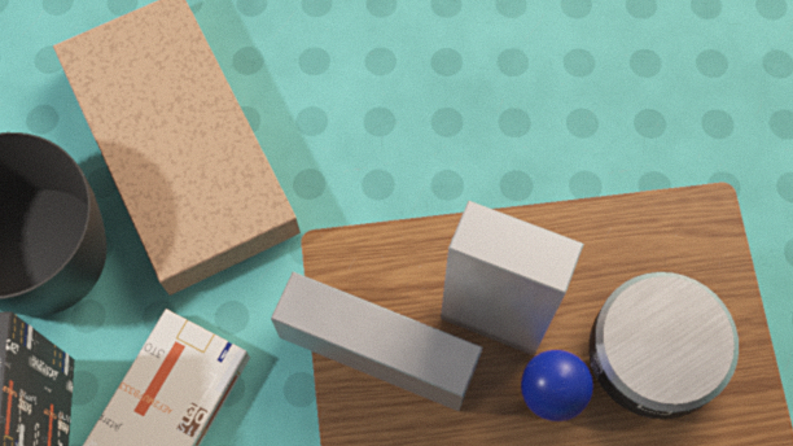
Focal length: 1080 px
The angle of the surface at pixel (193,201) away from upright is 90°.
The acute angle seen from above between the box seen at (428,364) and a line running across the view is 23°.
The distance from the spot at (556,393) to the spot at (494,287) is 3.5 inches.
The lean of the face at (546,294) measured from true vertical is 0°.
